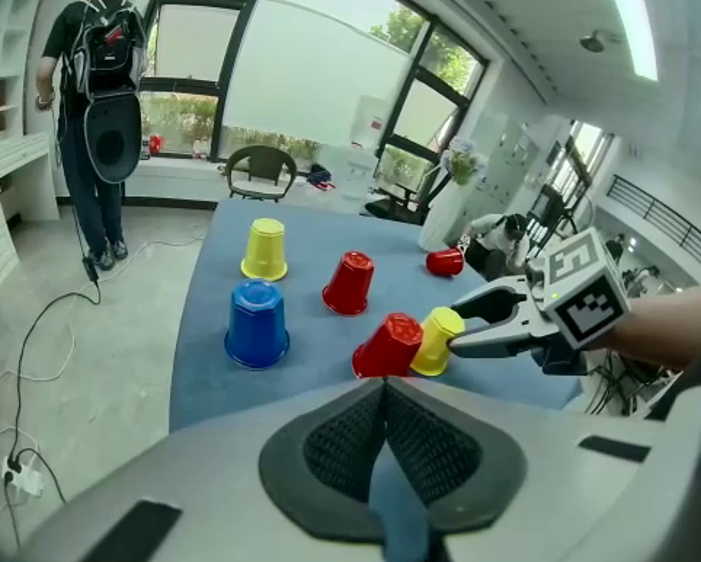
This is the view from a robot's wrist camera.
estimated depth of the point at 183,318 (mm): 246
estimated depth of the point at 195,321 (mm): 249
estimated depth of the point at 338,70 (mm): 1642
estimated depth of the point at 435,153 (mm): 2523
estimated depth of the point at 517,166 (mm): 2080
estimated depth of the point at 319,377 (mm): 242
